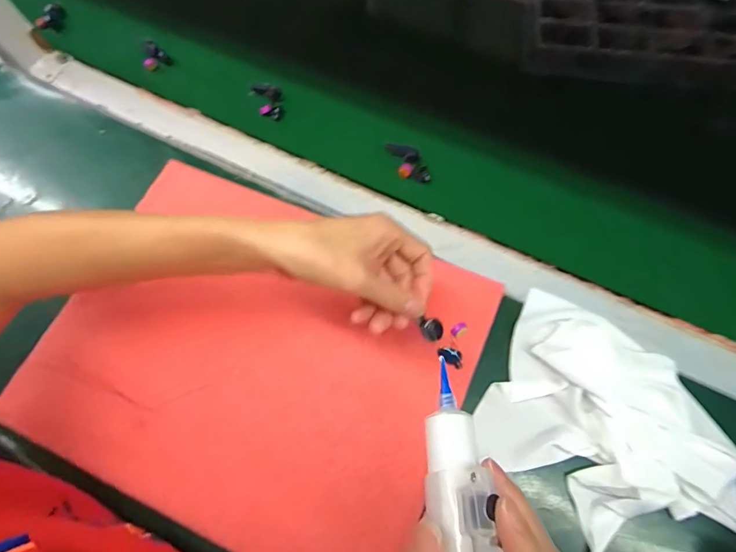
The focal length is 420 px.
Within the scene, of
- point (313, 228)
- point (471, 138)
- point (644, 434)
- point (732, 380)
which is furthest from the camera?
point (471, 138)

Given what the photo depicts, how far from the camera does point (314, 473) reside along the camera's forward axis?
30.5 cm

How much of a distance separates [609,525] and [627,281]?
23.3 cm

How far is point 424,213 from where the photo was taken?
38.5 cm

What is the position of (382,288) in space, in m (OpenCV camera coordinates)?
(0.010, 0.008, 0.262)

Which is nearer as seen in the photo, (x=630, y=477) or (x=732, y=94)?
(x=630, y=477)

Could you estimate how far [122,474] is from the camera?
12.67 inches

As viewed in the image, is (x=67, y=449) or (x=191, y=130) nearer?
(x=67, y=449)

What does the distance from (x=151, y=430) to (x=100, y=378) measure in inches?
2.58

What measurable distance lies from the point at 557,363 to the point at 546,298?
0.06 meters

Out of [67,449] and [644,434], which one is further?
[67,449]

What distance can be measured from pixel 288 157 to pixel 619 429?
1.208 ft

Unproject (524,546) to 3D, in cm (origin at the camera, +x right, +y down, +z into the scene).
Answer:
(6.0, 10.3, 15.4)

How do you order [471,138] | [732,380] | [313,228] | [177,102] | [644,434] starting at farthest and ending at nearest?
[177,102]
[471,138]
[732,380]
[644,434]
[313,228]

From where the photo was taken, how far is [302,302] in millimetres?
357

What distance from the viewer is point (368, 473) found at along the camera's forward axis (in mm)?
297

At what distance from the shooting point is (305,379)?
1.092 ft

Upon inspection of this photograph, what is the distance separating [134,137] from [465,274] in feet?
1.23

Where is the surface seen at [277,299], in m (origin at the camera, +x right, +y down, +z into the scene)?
(-0.077, 0.021, 0.360)

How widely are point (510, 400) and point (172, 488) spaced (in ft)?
0.86

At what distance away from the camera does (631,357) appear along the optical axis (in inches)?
12.27

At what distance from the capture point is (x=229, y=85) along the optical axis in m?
0.46

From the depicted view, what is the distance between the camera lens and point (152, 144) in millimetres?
447
